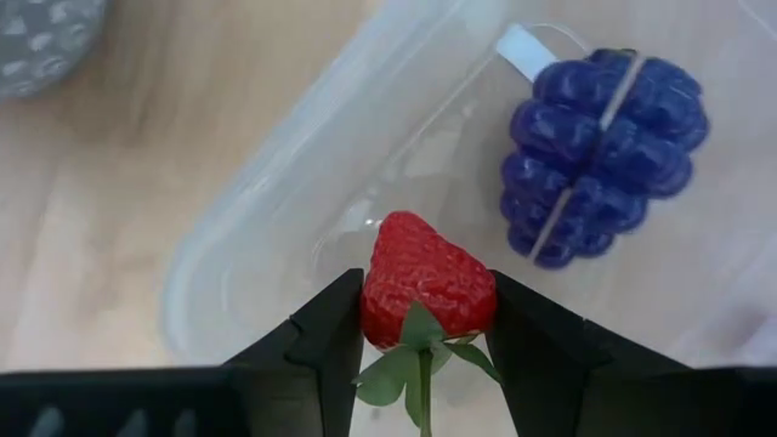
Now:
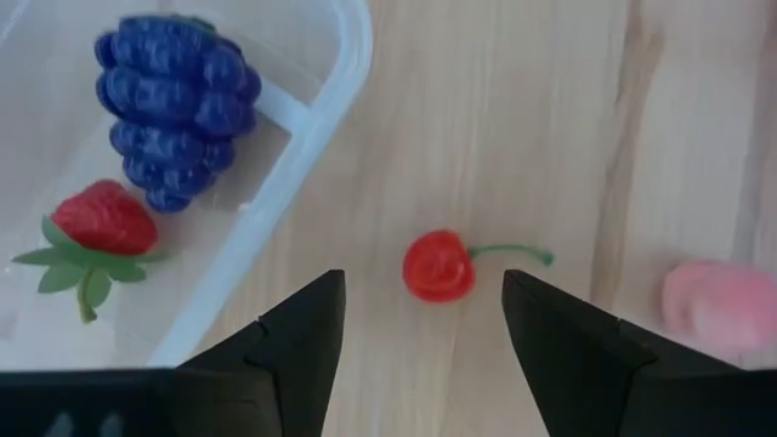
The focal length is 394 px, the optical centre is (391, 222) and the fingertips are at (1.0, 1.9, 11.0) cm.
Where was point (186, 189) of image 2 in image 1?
[590, 251]
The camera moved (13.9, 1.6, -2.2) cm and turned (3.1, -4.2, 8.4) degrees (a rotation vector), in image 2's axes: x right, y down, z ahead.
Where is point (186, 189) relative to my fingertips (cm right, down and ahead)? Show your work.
In image 1: (590, 251)
Lens distortion: small
Corrected for the turn = (590, 251) rotated by (-3.1, 4.2, -8.4) degrees = (632, 241)
Parallax in x = 632 - 186 = 446 px
Pixels from centre = 632 - 391 = 241 px
Depth = (focal length × move right - pixels from centre × move ahead) / parallax = (394 × 13.9 - 241 × (-2.2)) / 446 = (5476.6 - (-530.2)) / 446 = 6006.8 / 446 = 13.5 cm
Right of the camera = (x - centre x) × depth / focal length = (186 - 391) × 13.5 / 394 = -7.0 cm
Down from the camera = (y - centre y) × depth / focal length = (189 - 222) × 13.5 / 394 = -1.1 cm
From the fingertips = (right, down, depth) - fingertips = (-7.0, -1.1, 13.5) - (1.0, 1.9, 11.0) = (-8.0, -3.0, 2.5) cm
Between the fingers? no
